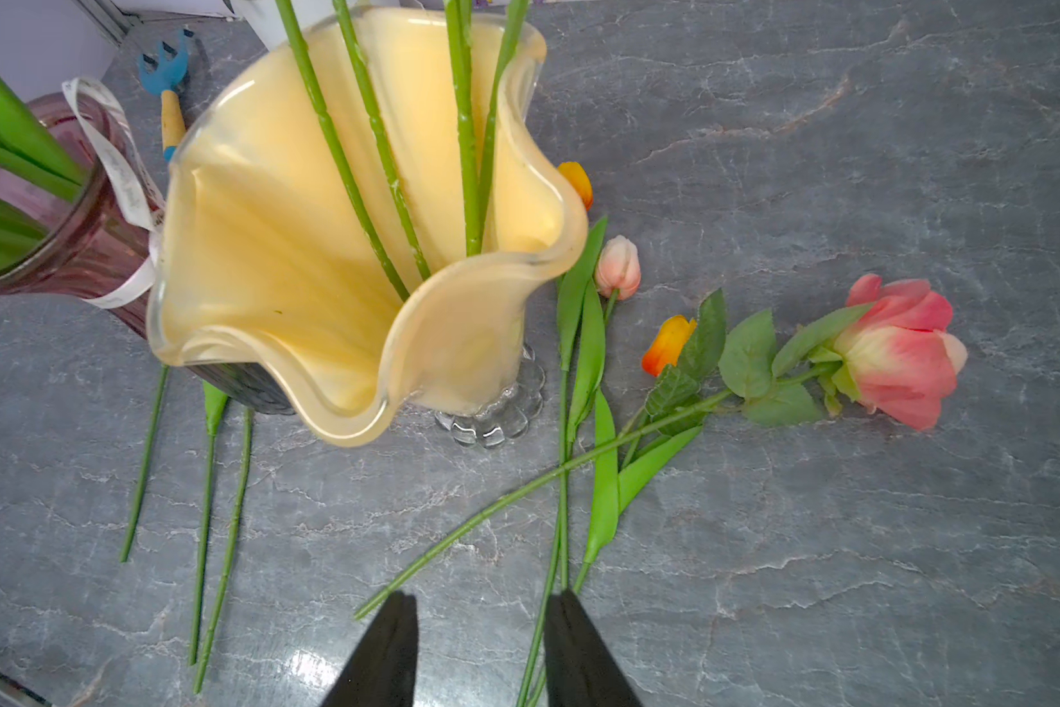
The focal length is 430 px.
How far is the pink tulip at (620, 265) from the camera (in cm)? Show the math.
Actual span: about 3.8 cm
Edges: (614, 290), (627, 239)
Span in pixels = sqrt((627 - 614)^2 + (290 - 239)^2) = 53 px
Depth = focal length * actual span / span in pixels = 430 * 3.8 / 53 = 30.8 cm
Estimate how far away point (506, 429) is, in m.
0.329
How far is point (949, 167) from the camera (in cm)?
32.0
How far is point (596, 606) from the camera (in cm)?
28.3
